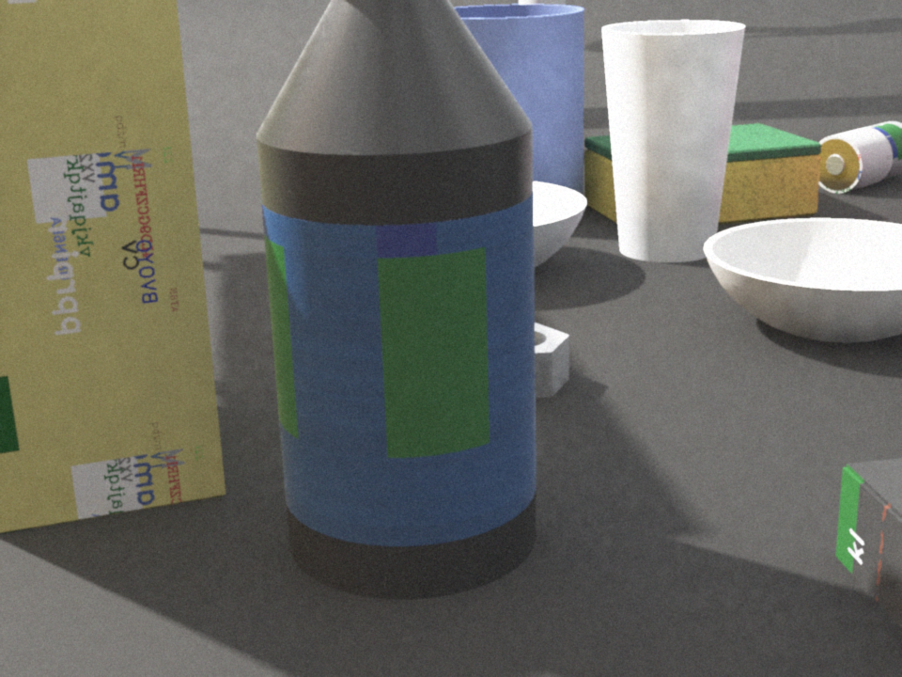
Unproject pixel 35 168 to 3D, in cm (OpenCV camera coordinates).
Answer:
(-10.8, -4.4, 32.6)

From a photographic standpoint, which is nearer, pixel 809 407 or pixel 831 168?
pixel 809 407

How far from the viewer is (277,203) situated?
29.4 cm

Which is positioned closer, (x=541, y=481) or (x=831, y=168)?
(x=541, y=481)

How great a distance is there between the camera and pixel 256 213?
0.714 meters

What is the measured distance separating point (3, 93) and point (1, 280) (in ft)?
0.161

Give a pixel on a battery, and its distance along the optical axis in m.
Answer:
[861, 157], 0.700 m

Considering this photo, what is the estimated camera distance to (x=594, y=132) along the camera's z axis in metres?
0.930

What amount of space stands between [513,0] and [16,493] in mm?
1947

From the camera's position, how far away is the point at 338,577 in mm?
317

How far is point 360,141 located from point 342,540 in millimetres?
100

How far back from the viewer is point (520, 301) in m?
0.305

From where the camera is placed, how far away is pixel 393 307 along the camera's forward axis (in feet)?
0.944

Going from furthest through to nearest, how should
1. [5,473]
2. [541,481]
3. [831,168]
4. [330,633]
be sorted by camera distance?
[831,168] > [541,481] > [5,473] > [330,633]

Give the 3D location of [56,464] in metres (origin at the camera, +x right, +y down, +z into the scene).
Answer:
(-0.111, 0.035, 0.351)

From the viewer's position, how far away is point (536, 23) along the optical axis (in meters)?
0.627

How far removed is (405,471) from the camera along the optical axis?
11.87 inches

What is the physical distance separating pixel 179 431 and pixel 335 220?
0.107 metres
